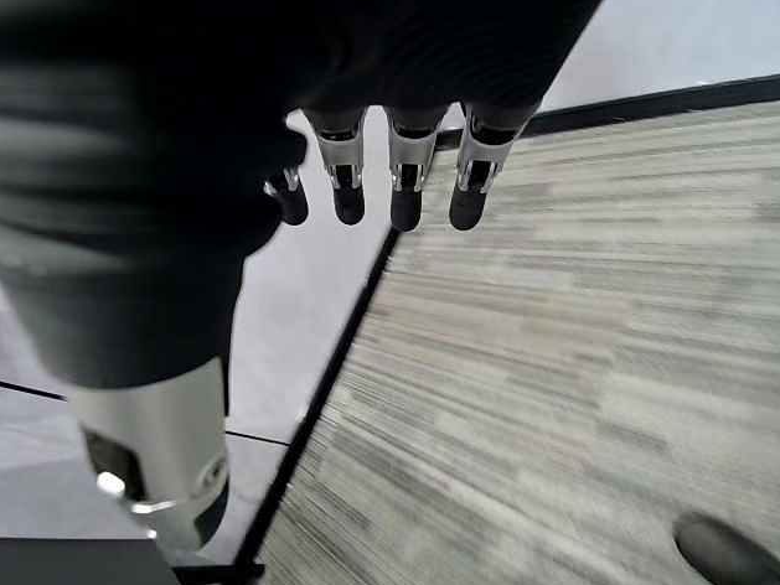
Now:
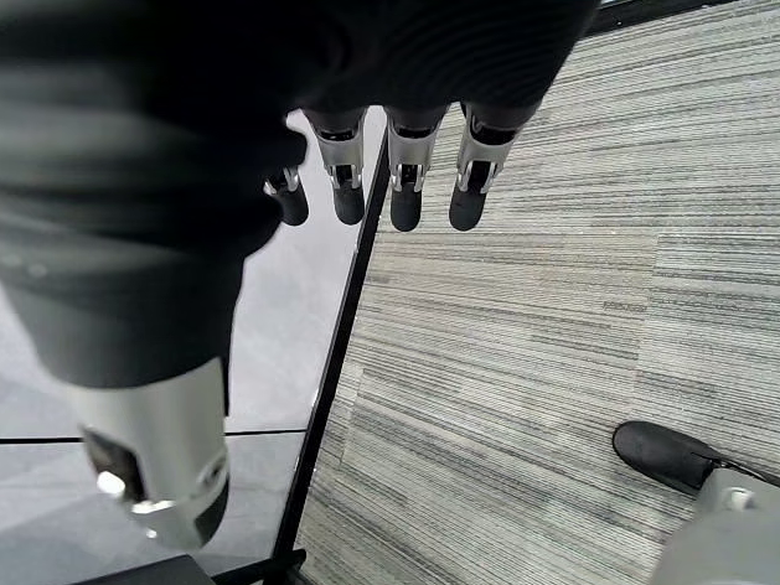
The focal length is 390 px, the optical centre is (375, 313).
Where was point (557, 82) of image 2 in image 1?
[558, 161]
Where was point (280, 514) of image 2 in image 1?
[248, 523]
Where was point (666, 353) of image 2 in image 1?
[626, 407]
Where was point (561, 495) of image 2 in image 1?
[514, 532]
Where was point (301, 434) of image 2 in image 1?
[283, 447]
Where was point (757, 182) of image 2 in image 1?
[722, 263]
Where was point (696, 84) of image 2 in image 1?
[679, 175]
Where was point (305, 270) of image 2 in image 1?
[313, 292]
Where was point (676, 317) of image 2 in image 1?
[638, 374]
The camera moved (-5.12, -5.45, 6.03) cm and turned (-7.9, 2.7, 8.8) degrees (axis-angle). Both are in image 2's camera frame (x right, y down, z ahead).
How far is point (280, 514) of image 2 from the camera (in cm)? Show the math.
Same point in image 1: (248, 523)
Lens distortion: small
With the camera's turn undone = (248, 523) rotated by (7.9, -2.7, -8.8) degrees = (264, 478)
Shift in y = 478 - 514 = -36 px
Pixels from centre = 478 - 313 = 165 px
Depth = (focal length * move down - pixels from centre * move ahead) / shift = (390 * (-5.45) - 165 * 6.03) / (-36) = (-2125.5 - 994.95) / (-36) = -3120.45 / (-36) = 86.7 cm
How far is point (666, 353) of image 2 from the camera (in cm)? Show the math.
Same point in image 1: (626, 407)
Lens distortion: small
With the camera's turn undone = (626, 407) rotated by (7.9, -2.7, -8.8) degrees = (604, 314)
Shift in x = 604 - 666 = -62 px
Pixels from centre = 604 - 375 = 229 px
Depth = (focal length * move right - pixels from centre * move ahead) / shift = (390 * (-5.12) - 229 * 6.03) / (-62) = (-1996.8 - 1380.87) / (-62) = -3377.67 / (-62) = 54.5 cm
